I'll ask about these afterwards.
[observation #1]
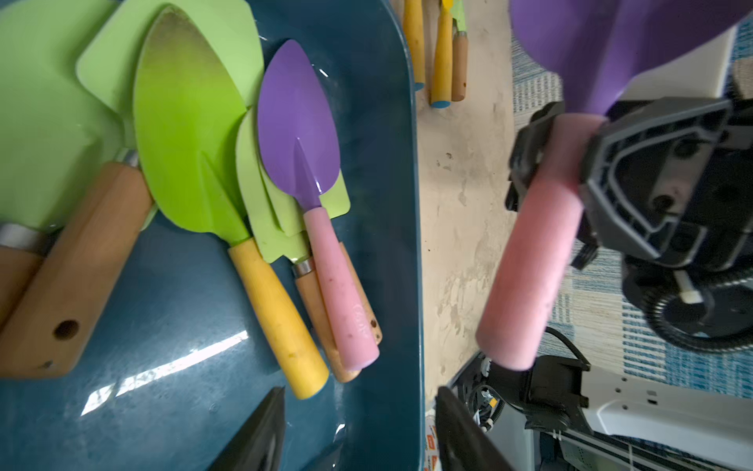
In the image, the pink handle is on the right.
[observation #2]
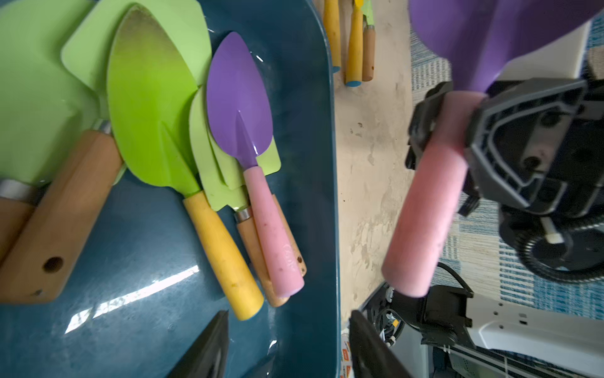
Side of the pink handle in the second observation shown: right.
